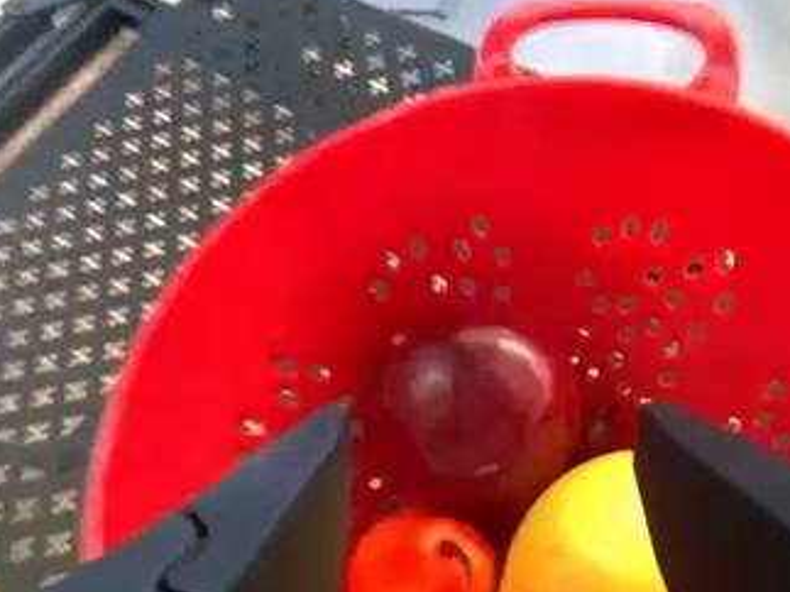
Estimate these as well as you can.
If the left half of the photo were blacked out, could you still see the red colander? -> yes
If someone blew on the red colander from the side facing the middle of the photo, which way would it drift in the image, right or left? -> right
